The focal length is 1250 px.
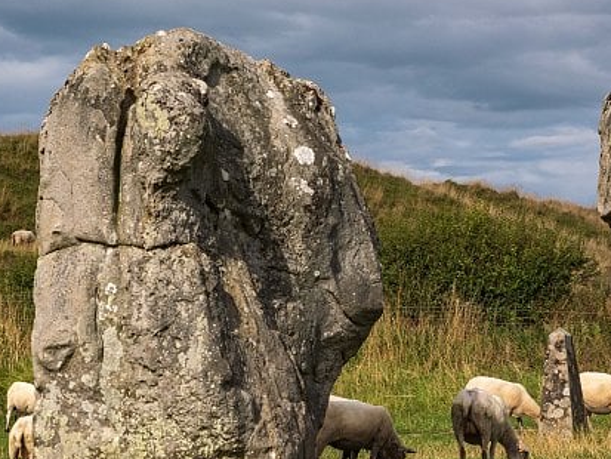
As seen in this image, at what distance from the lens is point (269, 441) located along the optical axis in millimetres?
13803

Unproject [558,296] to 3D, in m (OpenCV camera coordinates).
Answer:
(7.13, 1.90, 35.00)

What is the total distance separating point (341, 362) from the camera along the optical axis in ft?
52.6

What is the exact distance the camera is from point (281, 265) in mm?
15373

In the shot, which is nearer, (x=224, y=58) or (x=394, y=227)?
(x=224, y=58)

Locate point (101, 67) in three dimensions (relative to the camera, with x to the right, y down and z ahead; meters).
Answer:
(-2.37, -1.89, 14.78)

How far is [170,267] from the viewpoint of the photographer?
45.3 feet

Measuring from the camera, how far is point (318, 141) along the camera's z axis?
1583 centimetres

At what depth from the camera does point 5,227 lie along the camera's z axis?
2083 inches

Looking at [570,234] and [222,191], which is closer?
[222,191]

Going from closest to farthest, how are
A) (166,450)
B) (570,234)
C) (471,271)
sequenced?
(166,450)
(471,271)
(570,234)

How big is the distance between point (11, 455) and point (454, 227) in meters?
20.8

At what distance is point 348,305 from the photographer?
15776 millimetres

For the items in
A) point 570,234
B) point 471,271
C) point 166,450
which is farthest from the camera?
point 570,234

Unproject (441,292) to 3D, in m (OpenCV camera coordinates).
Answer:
(3.80, 1.76, 34.89)

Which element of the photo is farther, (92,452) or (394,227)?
(394,227)

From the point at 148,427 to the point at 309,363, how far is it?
2.61 m

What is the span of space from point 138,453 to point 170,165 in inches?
124

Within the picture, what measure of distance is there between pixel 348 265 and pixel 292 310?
106 centimetres

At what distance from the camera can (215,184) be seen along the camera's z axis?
1469 cm

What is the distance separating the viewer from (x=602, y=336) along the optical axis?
3070 cm

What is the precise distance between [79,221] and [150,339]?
170 centimetres

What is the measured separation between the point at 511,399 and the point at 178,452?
987cm
